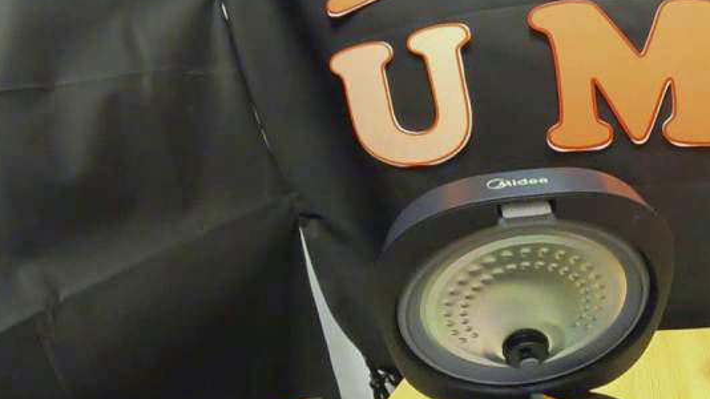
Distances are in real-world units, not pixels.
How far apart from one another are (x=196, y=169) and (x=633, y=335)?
869mm

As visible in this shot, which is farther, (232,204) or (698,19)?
(232,204)

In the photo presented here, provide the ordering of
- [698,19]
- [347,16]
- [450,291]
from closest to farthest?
[450,291] → [698,19] → [347,16]

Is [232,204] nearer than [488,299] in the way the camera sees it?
No

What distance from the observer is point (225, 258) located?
2.979ft

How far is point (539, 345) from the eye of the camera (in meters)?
0.315

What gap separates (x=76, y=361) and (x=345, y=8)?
3.176 feet

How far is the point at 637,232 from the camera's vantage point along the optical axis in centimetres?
22.8

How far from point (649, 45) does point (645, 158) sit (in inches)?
9.06

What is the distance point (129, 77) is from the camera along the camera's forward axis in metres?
0.774

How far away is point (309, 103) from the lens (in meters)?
1.066

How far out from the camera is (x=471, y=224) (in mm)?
259

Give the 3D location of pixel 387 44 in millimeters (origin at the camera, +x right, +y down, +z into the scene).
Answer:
(60, -383, 867)

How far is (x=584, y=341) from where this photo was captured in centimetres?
31.0

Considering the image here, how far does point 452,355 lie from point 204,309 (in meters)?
0.634

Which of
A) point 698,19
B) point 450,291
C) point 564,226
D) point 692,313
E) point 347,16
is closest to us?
point 564,226

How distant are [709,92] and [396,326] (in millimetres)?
665

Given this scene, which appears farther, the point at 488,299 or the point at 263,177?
the point at 263,177

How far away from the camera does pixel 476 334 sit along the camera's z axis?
34.0 centimetres

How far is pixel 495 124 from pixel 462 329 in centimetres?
54.6

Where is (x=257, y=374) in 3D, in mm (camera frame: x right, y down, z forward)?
(-259, 486, 963)

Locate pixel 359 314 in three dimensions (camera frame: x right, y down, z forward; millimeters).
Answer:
(8, 381, 1204)

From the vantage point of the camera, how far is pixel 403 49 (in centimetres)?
84.8
